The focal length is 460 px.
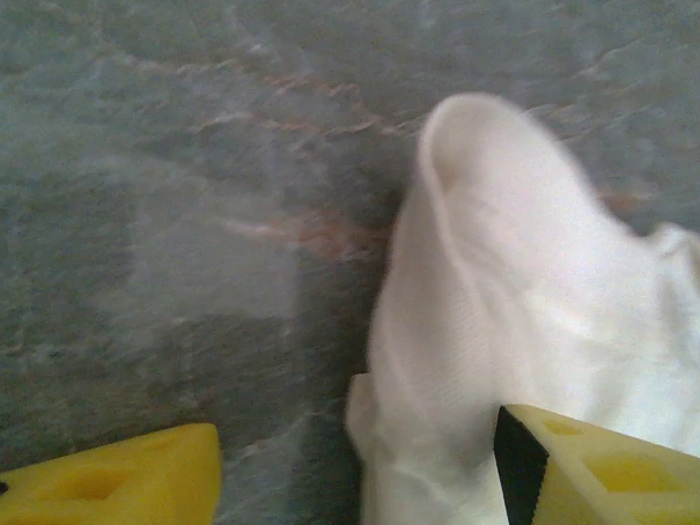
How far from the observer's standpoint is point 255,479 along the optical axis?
0.100 metres

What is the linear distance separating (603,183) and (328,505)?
149 millimetres

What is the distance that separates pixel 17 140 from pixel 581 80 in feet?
0.553

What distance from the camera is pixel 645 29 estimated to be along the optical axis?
0.184 meters

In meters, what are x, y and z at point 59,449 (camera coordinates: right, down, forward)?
(-0.051, 0.033, 0.080)

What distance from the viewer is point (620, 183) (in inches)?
7.05

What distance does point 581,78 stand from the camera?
161 mm

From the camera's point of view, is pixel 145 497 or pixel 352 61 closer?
pixel 145 497

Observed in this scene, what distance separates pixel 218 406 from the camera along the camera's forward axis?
0.095 metres

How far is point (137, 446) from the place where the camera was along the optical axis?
7.5 cm

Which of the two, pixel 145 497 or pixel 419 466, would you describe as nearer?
pixel 145 497

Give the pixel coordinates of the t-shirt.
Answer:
(506, 295)

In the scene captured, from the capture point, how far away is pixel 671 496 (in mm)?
60

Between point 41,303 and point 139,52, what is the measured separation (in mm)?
48

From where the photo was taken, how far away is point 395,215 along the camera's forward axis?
118mm

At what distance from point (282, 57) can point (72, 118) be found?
44 mm

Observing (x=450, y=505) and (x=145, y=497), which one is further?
(x=450, y=505)

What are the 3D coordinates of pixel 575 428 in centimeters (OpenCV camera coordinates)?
(4.0, 2.9, 8.0)
